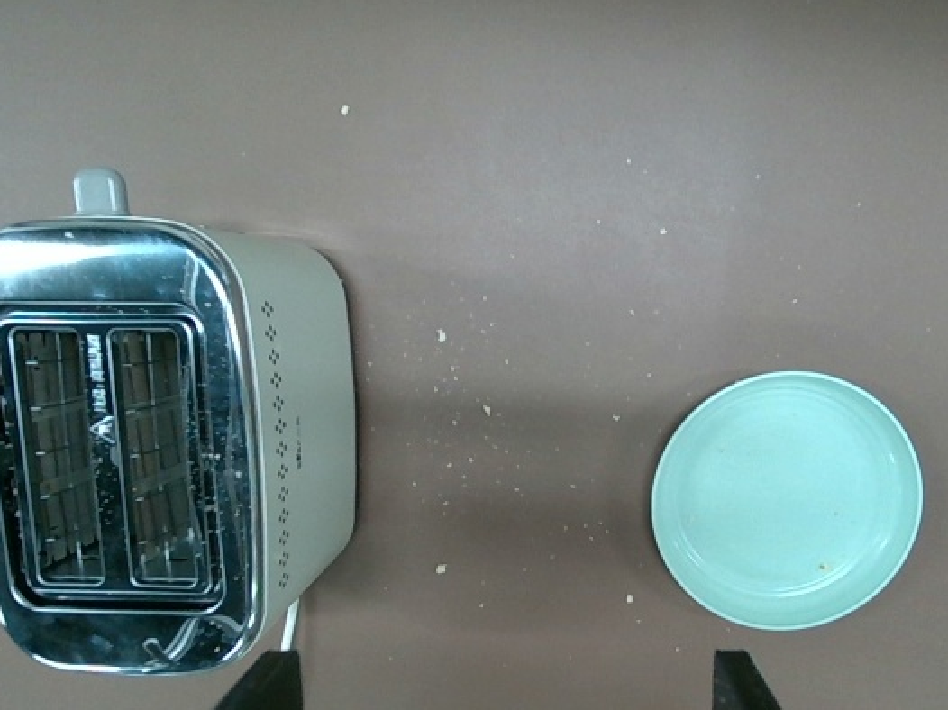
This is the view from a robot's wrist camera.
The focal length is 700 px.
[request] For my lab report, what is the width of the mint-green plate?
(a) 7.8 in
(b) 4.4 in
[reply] a
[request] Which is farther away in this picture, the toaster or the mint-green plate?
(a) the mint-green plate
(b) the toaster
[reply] a
